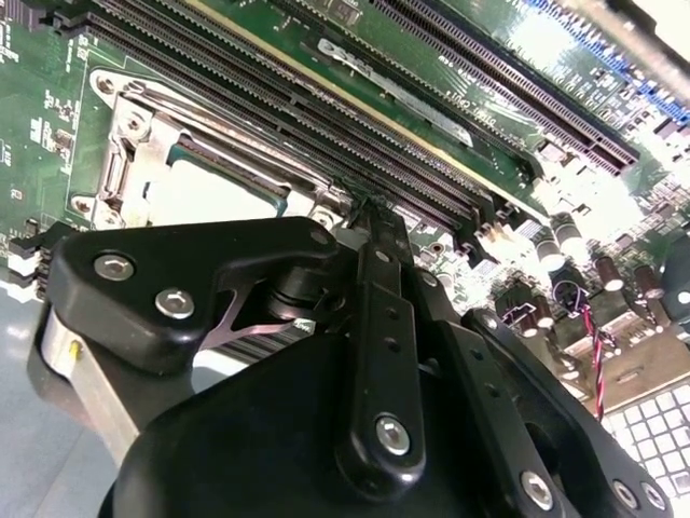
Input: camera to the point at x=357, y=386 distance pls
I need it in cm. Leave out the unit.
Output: 7.2
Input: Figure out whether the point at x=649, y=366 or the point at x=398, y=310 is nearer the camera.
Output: point at x=398, y=310
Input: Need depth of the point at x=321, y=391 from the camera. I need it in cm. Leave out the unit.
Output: 7.6
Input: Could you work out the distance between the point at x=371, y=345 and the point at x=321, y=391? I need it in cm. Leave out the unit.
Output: 1.3
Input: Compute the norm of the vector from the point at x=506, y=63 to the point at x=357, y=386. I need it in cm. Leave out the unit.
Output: 9.0
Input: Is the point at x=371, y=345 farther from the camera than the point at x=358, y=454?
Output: yes
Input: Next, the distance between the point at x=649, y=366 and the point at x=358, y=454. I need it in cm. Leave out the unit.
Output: 14.8
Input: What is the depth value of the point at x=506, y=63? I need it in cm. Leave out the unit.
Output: 10.9
